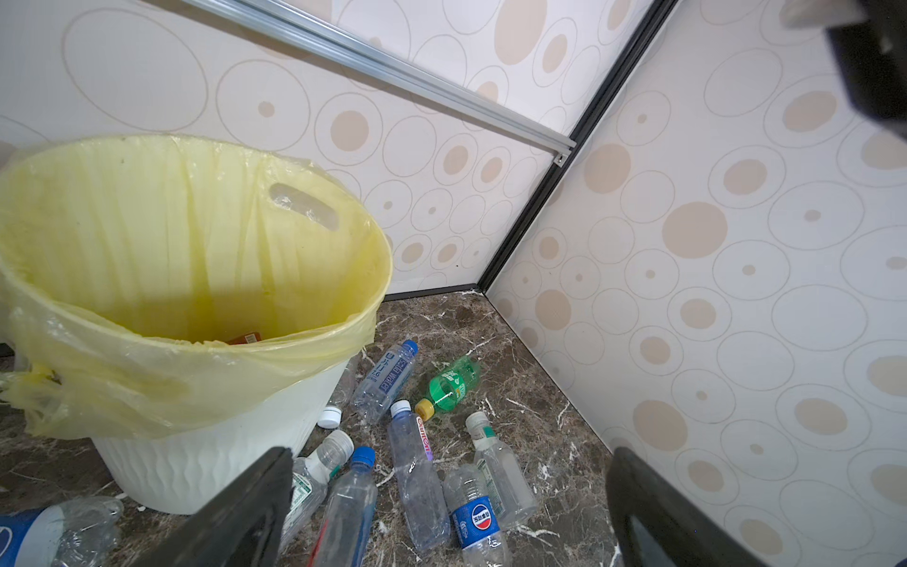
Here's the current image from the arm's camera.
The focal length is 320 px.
<question>Please determine whether the pale yellow bag seen at (x=175, y=244) exceeds 20 cm in straight-line distance from the gripper's fingertips. True or false?</question>
<answer>true</answer>
<question>Can you tell me which way the gripper should slide sideways to avoid the blue cap seen at (x=363, y=455)?</question>
<answer>right</answer>
<question>To bring the blue cap seen at (x=363, y=455) over to the pale yellow bag seen at (x=175, y=244), does the robot need to move it down or up in the image?</question>
<answer>up</answer>
